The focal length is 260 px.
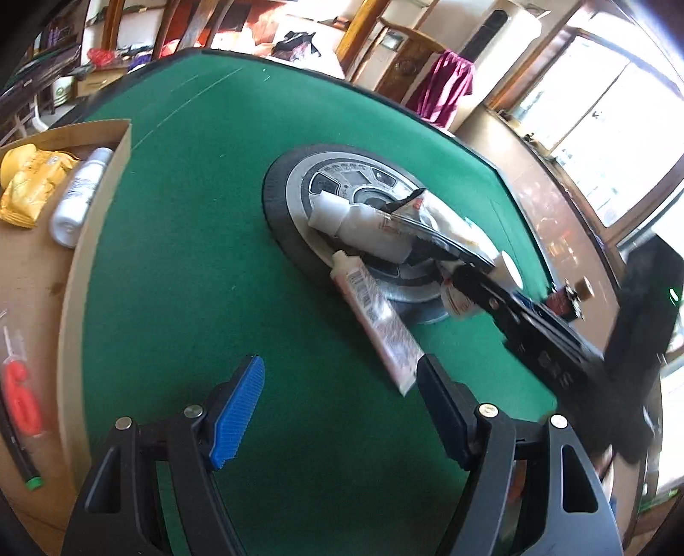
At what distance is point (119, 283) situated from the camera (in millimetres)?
119

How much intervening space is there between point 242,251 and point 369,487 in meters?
0.172

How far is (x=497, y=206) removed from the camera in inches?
17.03

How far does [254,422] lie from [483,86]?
208.1 cm

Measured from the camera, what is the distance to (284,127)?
0.264 m

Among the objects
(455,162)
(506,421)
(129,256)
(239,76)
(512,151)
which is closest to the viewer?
(506,421)

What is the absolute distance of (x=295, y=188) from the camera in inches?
8.50

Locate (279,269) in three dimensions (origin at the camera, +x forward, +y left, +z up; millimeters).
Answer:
(173, 41, 12)

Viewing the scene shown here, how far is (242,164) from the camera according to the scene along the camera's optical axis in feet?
0.679

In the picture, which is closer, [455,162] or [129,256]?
[129,256]

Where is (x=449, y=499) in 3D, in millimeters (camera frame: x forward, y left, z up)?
(134, -80, -156)

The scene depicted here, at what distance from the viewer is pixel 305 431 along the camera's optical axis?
13.0 cm

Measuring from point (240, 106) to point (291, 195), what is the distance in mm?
181

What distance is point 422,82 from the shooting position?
2.831ft

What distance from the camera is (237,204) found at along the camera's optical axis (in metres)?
0.184

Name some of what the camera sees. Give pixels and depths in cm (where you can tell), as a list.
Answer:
- small dark bottle (568,300)
- white bottle (81,192)
- yellow packet (25,187)
- cardboard tray (103,201)
- flat white tube (376,317): 16.8 cm
- red number candle (21,402)

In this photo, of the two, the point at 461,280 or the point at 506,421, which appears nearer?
the point at 506,421

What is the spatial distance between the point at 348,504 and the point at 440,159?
0.503m
